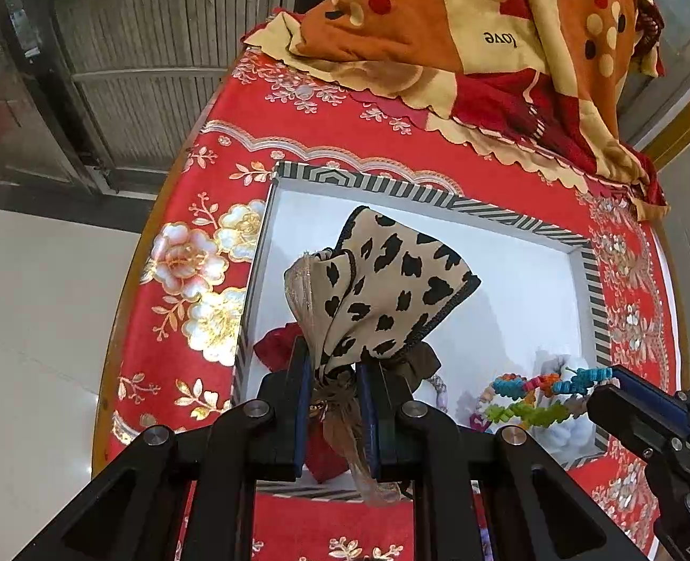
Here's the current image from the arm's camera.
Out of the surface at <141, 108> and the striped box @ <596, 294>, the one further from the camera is the surface at <141, 108>.
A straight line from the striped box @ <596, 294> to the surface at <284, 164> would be 32.6 cm long.
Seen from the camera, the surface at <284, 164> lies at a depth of 23.1 cm.
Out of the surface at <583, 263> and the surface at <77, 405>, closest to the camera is the surface at <583, 263>.
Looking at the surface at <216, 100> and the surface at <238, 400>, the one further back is the surface at <216, 100>.
